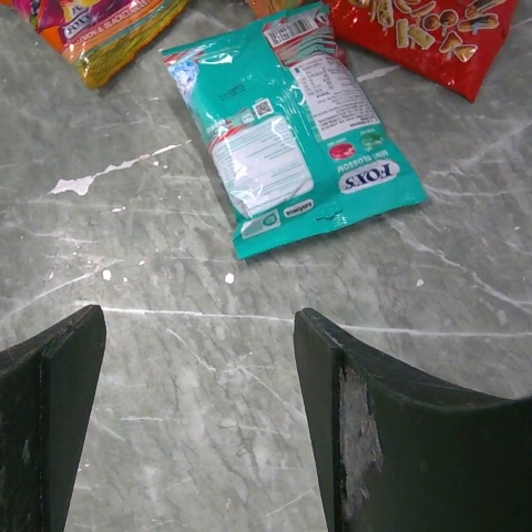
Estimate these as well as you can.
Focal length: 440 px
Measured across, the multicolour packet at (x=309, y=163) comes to twelve centimetres.
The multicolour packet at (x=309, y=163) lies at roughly thirty centimetres from the camera.
